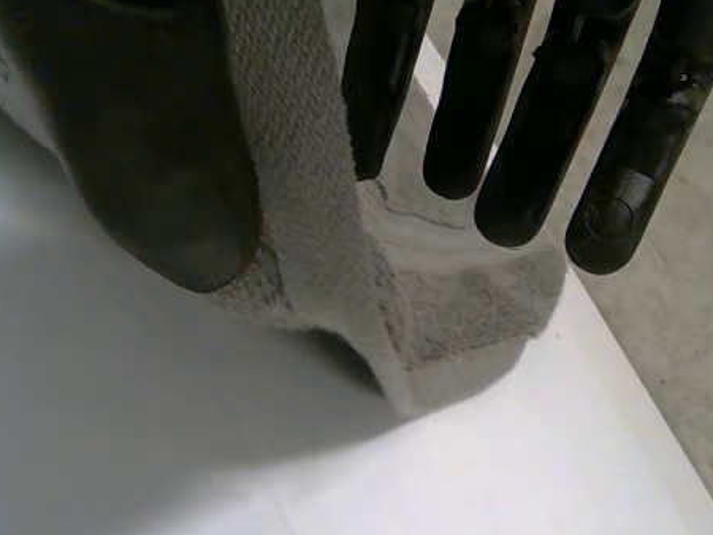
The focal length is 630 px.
Operator: If you measured from the camera, would point (152, 371) or point (477, 420) be closer?
Robot: Point (152, 371)
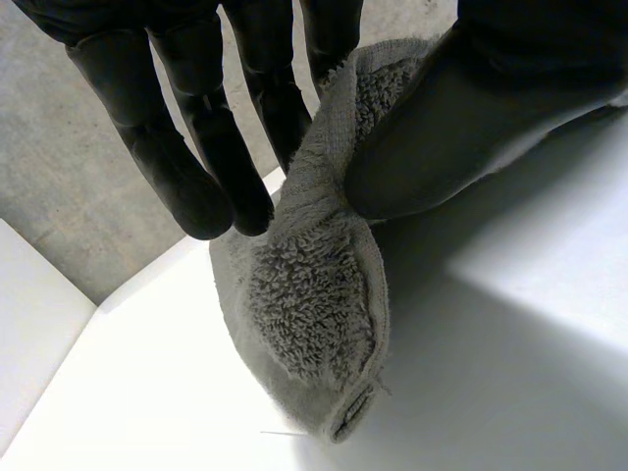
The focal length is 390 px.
Operator: If you measured from the camera, would point (242, 106) or point (157, 417) be closer?
Robot: Point (157, 417)
